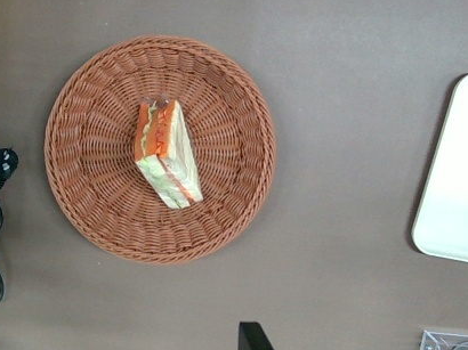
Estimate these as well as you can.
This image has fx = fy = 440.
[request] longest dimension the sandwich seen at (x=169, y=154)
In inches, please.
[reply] 5.6 in.
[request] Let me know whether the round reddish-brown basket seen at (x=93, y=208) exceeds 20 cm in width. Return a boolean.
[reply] True
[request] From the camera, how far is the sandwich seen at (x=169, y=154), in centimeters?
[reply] 48.4 cm.
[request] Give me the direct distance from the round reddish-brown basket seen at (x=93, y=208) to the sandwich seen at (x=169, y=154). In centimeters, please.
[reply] 17.1 cm.
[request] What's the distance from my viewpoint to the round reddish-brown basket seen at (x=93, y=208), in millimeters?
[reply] 599 mm.
